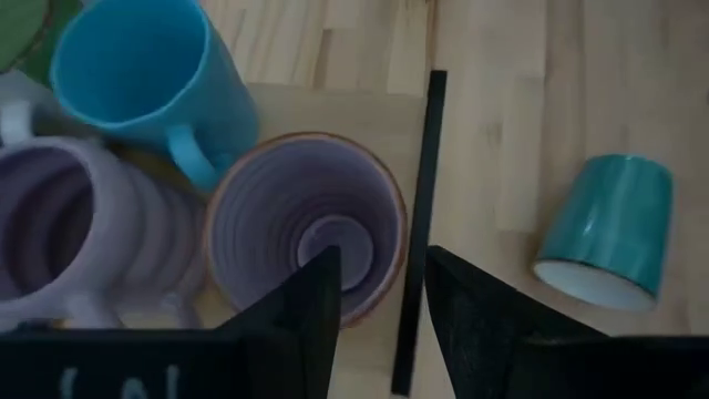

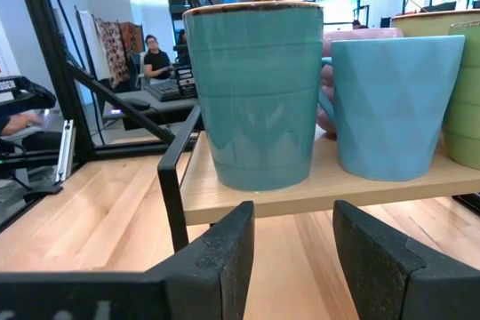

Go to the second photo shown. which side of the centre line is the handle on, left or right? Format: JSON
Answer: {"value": "right"}
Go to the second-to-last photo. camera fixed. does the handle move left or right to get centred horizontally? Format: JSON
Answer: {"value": "right"}
